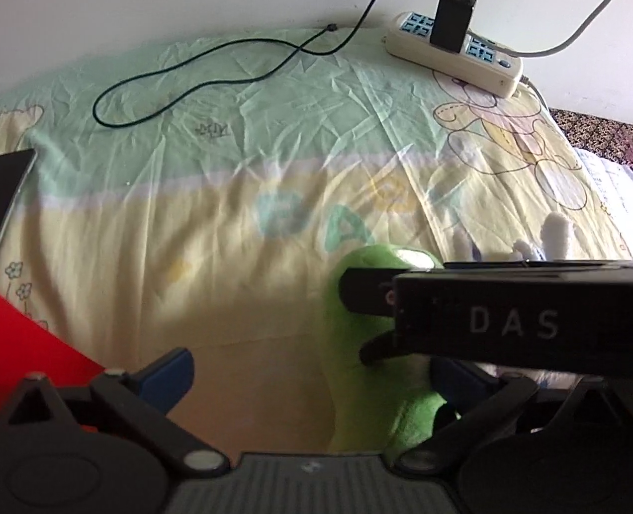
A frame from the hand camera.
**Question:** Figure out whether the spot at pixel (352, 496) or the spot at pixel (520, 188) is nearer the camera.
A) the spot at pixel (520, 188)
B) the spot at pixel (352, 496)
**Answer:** B)

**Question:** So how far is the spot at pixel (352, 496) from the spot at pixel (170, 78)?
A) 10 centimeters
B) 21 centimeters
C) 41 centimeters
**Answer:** C)

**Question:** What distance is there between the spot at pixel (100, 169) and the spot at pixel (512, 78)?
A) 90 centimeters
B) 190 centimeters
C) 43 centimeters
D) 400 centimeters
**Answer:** C)

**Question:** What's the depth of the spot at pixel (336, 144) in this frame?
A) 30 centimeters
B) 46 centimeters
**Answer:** A)

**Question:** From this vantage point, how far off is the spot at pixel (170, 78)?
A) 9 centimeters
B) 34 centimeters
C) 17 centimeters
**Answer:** B)

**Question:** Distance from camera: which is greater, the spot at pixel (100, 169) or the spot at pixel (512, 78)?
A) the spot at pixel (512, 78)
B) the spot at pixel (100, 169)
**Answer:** A)

